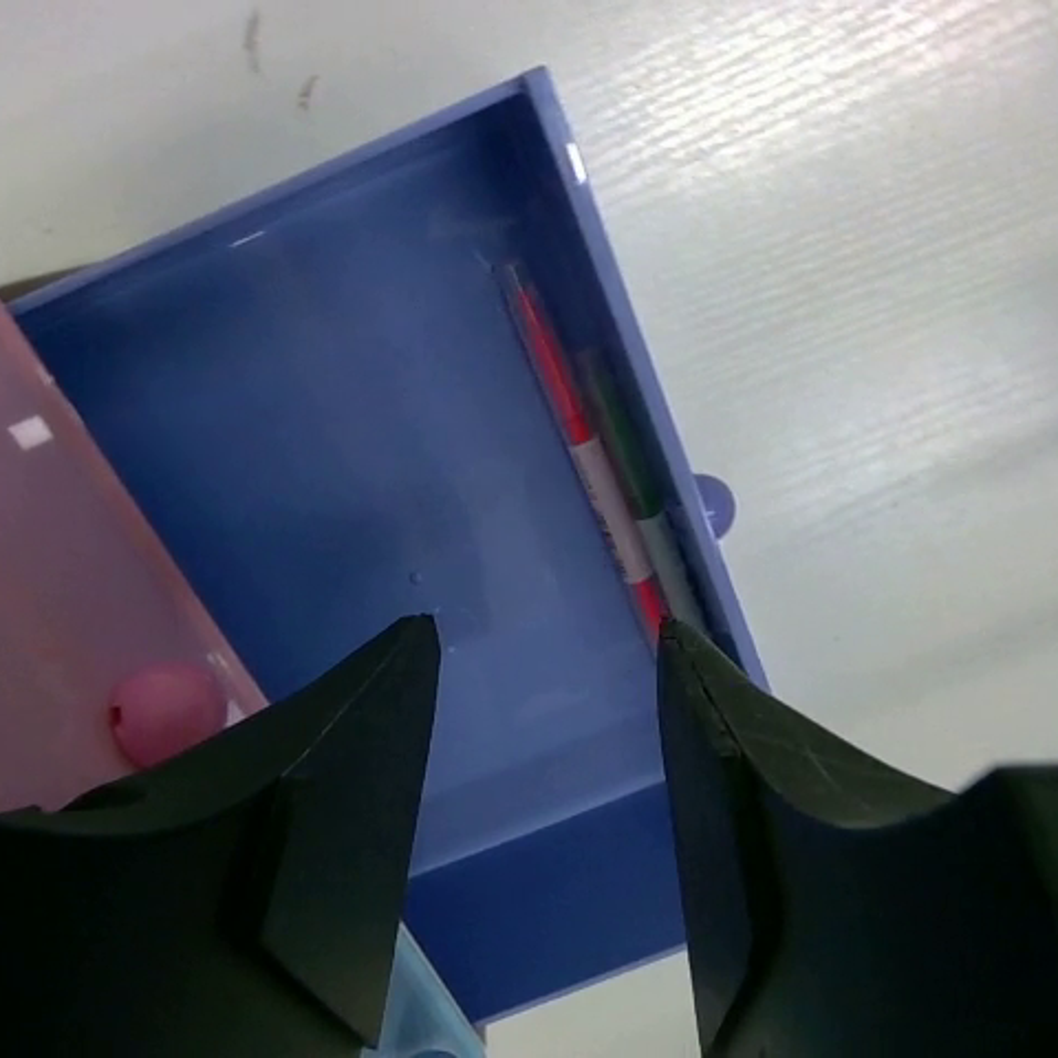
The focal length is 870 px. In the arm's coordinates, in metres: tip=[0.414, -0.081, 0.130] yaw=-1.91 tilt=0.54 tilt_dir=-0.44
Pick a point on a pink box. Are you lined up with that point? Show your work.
Pink box: pixel (25, 589)
Going straight down, the gripper lands at: (530, 465)
Offset right in the image: about -0.082 m
Offset up in the image: about 0.013 m (measured parallel to the ground, though from here the point appears below the landing spot)
Image right, in the arm's axes = (cos(yaw), sin(yaw)) = (cos(-1.91), sin(-1.91)) = (-0.333, -0.943)
Image up, in the arm's axes = (-sin(yaw), cos(yaw)) = (0.943, -0.333)
Move = offset right * image right + offset up * image up = -0.082 * (-0.333, -0.943) + 0.013 * (0.943, -0.333) = (0.040, 0.073) m
Goal = tip + move = (0.414, -0.081) + (0.040, 0.073) = (0.454, -0.008) m
Length of the move = sqrt(0.040^2 + 0.073^2) = 0.083 m
Lined up (within 0.02 m)? 0.083 >= 0.02, so no
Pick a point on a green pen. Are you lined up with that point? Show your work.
Green pen: pixel (618, 435)
Going straight down, the gripper lands at: (530, 465)
Offset right in the image: about 0.025 m
Offset up in the image: about 0.009 m
Image right, in the arm's axes = (cos(yaw), sin(yaw)) = (cos(-1.91), sin(-1.91)) = (-0.333, -0.943)
Image up, in the arm's axes = (-sin(yaw), cos(yaw)) = (0.943, -0.333)
Move = offset right * image right + offset up * image up = 0.025 * (-0.333, -0.943) + 0.009 * (0.943, -0.333) = (0.000, -0.027) m
Goal = tip + move = (0.414, -0.081) + (0.000, -0.027) = (0.414, -0.108) m
Length of the move = sqrt(0.000^2 + (-0.027)^2) = 0.027 m
Lined up (within 0.02 m)? 0.027 >= 0.02, so no
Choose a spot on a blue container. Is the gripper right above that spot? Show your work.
Blue container: pixel (298, 373)
Going straight down, the gripper lands at: (530, 465)
Offset right in the image: about -0.065 m
Offset up in the image: about 0.029 m
Image right, in the arm's axes = (cos(yaw), sin(yaw)) = (cos(-1.91), sin(-1.91)) = (-0.333, -0.943)
Image up, in the arm's axes = (-sin(yaw), cos(yaw)) = (0.943, -0.333)
Move = offset right * image right + offset up * image up = -0.065 * (-0.333, -0.943) + 0.029 * (0.943, -0.333) = (0.049, 0.052) m
Goal = tip + move = (0.414, -0.081) + (0.049, 0.052) = (0.463, -0.029) m
Length of the move = sqrt(0.049^2 + 0.052^2) = 0.071 m
Lined up (within 0.02 m)? 0.071 >= 0.02, so no
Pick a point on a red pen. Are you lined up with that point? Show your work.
Red pen: pixel (534, 325)
Going straight down, the gripper lands at: (530, 465)
Offset right in the image: about 0.002 m
Offset up in the image: about 0.041 m
Image right, in the arm's axes = (cos(yaw), sin(yaw)) = (cos(-1.91), sin(-1.91)) = (-0.333, -0.943)
Image up, in the arm's axes = (-sin(yaw), cos(yaw)) = (0.943, -0.333)
Move = offset right * image right + offset up * image up = 0.002 * (-0.333, -0.943) + 0.041 * (0.943, -0.333) = (0.038, -0.016) m
Goal = tip + move = (0.414, -0.081) + (0.038, -0.016) = (0.452, -0.097) m
Length of the move = sqrt(0.038^2 + (-0.016)^2) = 0.041 m
Lined up (within 0.02 m)? 0.041 >= 0.02, so no
